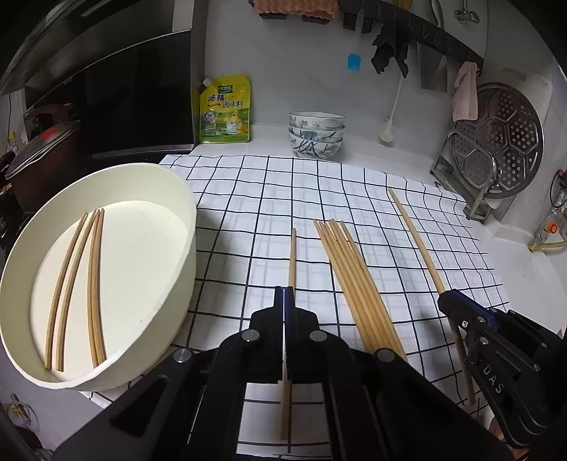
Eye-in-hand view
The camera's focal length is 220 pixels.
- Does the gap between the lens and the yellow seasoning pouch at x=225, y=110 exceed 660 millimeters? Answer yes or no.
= No
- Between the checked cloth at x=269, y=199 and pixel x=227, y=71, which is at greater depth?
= pixel x=227, y=71
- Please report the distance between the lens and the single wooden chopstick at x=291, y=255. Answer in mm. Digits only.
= 255
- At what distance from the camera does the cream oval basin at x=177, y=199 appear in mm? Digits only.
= 231
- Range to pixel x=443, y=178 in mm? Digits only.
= 469
